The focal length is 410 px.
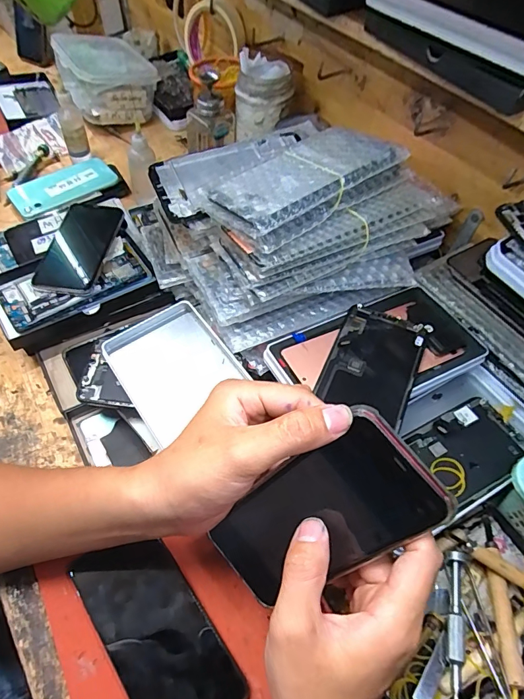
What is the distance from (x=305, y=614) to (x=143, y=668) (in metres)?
0.151

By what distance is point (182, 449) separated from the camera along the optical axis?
22.6 centimetres

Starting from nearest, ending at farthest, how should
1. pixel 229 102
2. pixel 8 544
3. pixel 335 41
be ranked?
pixel 8 544 → pixel 335 41 → pixel 229 102

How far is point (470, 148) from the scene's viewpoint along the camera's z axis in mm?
469

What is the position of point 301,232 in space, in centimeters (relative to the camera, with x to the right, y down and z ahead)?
(2.8, -8.6, 35.4)

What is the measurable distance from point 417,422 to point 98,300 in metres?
0.346

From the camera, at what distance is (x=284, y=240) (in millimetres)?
341

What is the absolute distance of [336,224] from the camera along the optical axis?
37.0cm

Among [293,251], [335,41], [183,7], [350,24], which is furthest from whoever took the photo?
[183,7]

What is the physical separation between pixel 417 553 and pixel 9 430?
36.9 centimetres

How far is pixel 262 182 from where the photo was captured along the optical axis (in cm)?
36.5

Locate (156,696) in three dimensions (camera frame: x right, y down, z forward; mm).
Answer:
(-74, 246, 240)

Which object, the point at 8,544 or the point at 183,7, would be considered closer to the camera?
the point at 8,544

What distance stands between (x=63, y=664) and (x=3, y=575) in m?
0.088

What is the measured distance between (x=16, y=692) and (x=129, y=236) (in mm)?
517

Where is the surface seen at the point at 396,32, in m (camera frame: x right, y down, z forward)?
(0.106, -0.253, 0.412)

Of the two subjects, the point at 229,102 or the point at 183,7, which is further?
the point at 183,7

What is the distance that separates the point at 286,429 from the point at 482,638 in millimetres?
247

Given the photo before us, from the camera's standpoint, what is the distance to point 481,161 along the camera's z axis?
18.38 inches

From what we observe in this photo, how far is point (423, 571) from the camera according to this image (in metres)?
0.211

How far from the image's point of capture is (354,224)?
14.58 inches

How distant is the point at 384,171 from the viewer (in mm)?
395

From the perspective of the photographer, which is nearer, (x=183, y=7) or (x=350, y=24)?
(x=350, y=24)
